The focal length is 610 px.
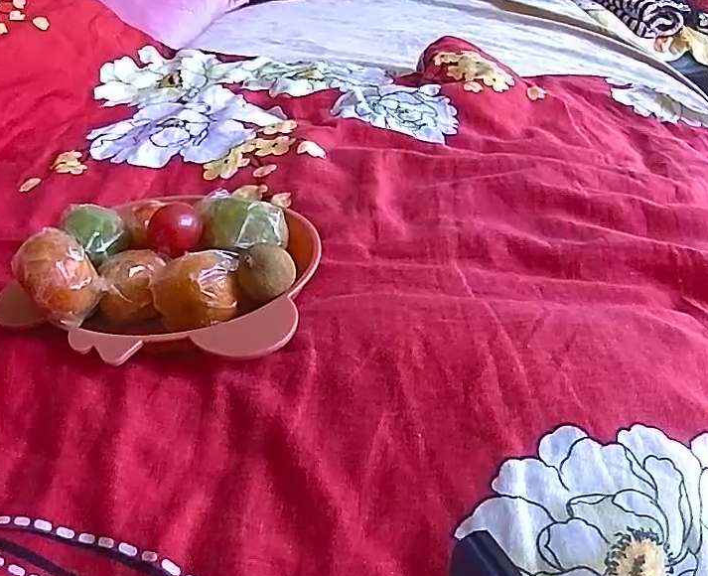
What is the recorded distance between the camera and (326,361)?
24.9cm

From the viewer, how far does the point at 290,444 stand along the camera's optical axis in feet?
0.717

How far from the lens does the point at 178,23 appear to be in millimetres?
740

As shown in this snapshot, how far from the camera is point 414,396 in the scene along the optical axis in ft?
0.762

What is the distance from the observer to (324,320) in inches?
10.72

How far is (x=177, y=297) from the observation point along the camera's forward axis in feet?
0.864

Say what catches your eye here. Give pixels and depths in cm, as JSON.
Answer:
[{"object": "brown kiwi", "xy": [266, 270], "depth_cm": 27.0}, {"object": "pink plate", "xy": [261, 333], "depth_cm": 25.3}]

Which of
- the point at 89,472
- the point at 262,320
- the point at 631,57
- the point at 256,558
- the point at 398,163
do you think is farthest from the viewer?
the point at 631,57

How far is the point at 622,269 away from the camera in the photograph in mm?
320

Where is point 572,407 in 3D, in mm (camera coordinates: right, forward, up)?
(87, 224, -43)

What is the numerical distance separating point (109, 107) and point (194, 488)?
1.463ft

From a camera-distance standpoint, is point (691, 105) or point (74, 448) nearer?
point (74, 448)

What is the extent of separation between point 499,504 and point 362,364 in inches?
3.18

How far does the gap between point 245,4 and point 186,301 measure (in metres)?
0.993

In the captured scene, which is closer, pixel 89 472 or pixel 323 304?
pixel 89 472

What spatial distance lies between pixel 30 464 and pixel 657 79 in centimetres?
88.4

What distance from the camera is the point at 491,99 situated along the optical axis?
50.7 centimetres

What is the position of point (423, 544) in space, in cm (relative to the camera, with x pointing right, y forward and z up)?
(2.6, 18.7, -8.2)
